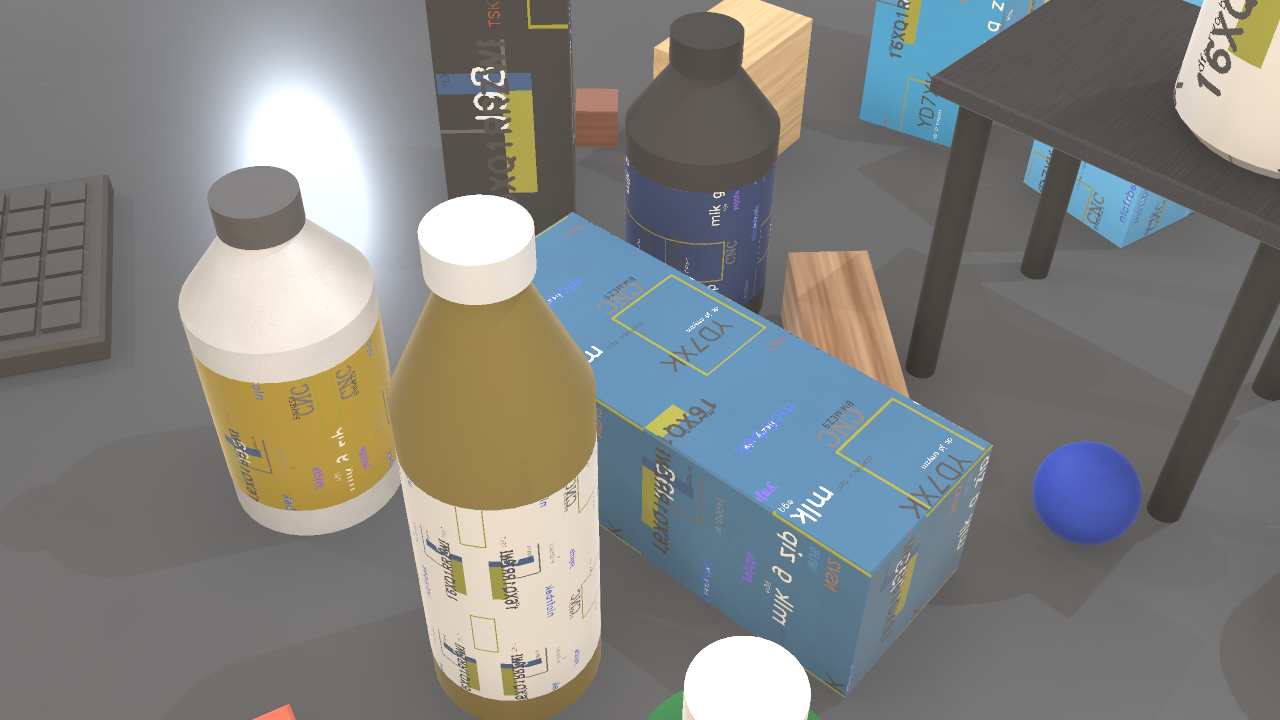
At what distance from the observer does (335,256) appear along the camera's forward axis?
44.7 cm

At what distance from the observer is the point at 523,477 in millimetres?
354

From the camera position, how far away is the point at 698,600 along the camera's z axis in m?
0.48

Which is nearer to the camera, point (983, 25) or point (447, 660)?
point (447, 660)

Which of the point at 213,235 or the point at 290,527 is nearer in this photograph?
the point at 290,527

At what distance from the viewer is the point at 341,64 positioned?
2.476 feet

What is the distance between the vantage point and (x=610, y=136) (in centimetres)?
69.0

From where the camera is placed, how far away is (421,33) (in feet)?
2.57

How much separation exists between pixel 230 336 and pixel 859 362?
24.4 centimetres

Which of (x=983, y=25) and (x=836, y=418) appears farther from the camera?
(x=983, y=25)

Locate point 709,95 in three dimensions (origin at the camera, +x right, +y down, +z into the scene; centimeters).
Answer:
(2.8, -10.6, 51.2)

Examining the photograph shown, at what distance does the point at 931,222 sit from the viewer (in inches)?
25.50

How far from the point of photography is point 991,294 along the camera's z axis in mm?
607

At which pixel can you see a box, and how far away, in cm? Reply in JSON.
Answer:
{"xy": [760, 458], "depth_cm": 43.3}

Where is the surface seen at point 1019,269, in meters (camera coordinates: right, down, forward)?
(0.184, -0.044, 0.621)

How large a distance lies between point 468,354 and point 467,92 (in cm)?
24.4

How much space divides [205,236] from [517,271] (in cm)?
36.1

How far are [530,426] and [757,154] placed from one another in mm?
216
